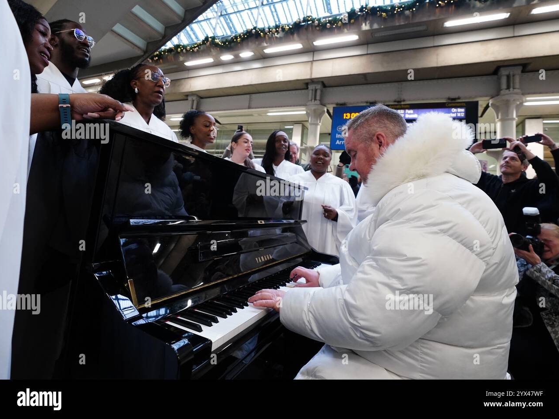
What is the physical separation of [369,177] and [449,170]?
320 millimetres

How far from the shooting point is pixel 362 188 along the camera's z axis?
390 centimetres

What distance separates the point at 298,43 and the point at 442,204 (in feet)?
28.4

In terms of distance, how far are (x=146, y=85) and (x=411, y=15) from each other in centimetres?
722

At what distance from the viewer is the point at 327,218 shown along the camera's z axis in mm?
3604

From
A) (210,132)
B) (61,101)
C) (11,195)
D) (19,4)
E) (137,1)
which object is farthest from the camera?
(137,1)

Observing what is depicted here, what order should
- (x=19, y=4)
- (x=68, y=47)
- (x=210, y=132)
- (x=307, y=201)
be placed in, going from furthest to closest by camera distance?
(x=307, y=201), (x=210, y=132), (x=68, y=47), (x=19, y=4)

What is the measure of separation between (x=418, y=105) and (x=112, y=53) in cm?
824

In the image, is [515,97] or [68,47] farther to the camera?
[515,97]

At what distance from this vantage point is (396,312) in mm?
881

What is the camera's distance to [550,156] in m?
10.7

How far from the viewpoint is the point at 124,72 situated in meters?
2.30

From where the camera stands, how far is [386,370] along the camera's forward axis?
3.47 ft

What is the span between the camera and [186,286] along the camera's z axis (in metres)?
1.24

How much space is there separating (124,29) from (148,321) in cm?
739

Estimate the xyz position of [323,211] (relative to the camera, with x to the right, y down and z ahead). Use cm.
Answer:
(60, 3, 362)

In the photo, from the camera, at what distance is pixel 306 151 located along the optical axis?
9655 mm

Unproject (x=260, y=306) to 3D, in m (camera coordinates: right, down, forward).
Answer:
(-0.09, 0.45, 1.25)

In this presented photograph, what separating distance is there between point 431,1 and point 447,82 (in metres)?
2.20

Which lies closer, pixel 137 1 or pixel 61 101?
pixel 61 101

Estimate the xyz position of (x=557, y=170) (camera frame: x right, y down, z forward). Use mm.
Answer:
(3057, -424, 2940)

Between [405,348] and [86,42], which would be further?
[86,42]

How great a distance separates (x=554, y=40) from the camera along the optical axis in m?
6.21
